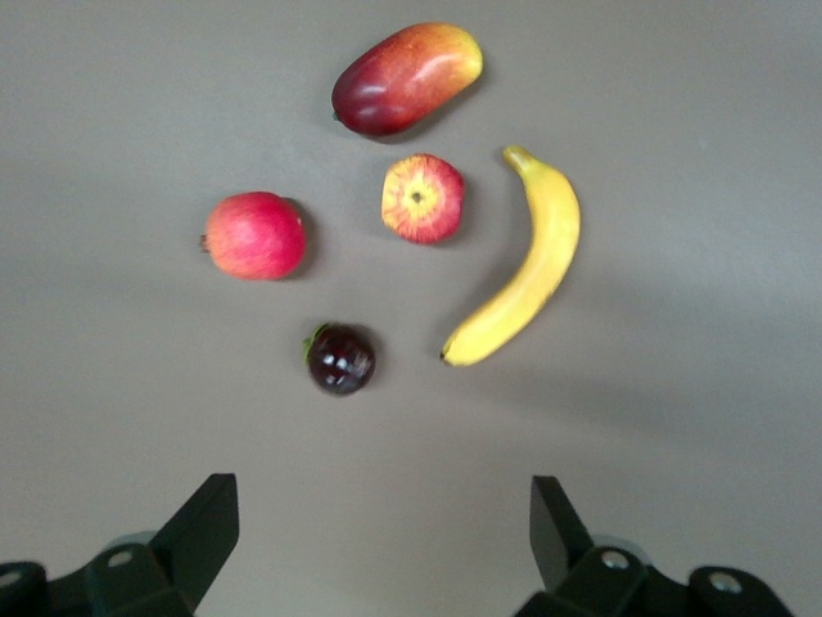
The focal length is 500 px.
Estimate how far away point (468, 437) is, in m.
0.472
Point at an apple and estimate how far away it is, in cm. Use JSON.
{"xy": [424, 189], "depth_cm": 37.3}
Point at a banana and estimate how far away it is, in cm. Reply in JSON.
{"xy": [515, 305], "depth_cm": 41.0}
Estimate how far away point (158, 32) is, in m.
0.433
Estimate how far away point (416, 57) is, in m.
0.367
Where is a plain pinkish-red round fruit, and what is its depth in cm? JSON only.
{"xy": [254, 234], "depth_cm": 38.9}
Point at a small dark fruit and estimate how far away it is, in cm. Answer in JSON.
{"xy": [341, 359], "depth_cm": 41.7}
